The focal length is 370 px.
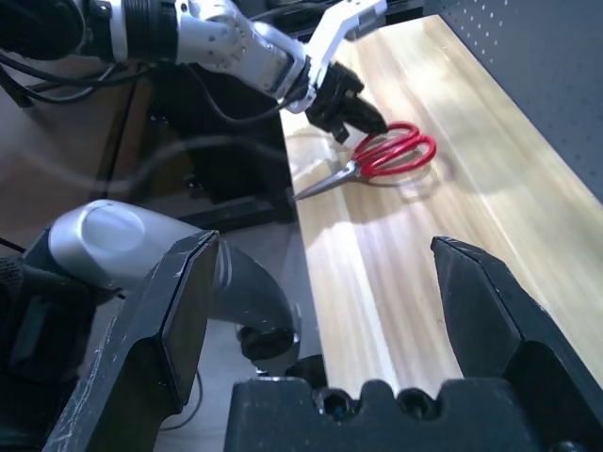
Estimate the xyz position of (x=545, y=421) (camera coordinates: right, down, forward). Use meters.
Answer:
(0.050, 0.039, 0.074)

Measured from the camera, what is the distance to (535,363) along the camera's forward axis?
0.077 m

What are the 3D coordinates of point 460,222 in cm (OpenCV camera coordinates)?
(16.5, -0.4, 36.6)

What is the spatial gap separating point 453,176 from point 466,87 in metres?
0.166

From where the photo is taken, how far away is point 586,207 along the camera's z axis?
35.2 cm

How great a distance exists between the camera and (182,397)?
90 mm

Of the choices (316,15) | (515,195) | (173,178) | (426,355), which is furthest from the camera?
(173,178)

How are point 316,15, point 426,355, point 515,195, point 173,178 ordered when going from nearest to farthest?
point 426,355 < point 515,195 < point 316,15 < point 173,178

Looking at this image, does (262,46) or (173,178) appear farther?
(173,178)

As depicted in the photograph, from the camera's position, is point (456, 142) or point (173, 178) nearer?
point (456, 142)

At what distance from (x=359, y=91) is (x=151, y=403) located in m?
0.367

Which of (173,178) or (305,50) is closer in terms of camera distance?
(305,50)

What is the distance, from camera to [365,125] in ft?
1.353

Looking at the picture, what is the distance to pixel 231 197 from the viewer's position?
1.229 metres

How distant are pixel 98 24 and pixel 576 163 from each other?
0.455 metres

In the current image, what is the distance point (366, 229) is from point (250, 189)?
0.867m

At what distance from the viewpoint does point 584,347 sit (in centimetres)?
28.2

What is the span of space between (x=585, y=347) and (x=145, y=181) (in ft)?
4.522

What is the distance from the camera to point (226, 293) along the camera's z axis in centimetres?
44.6

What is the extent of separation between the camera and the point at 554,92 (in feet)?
1.260

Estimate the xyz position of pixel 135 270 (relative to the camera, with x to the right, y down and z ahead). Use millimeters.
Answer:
(-157, 43, 367)

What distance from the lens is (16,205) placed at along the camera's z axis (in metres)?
1.429

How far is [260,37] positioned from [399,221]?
22.1 centimetres
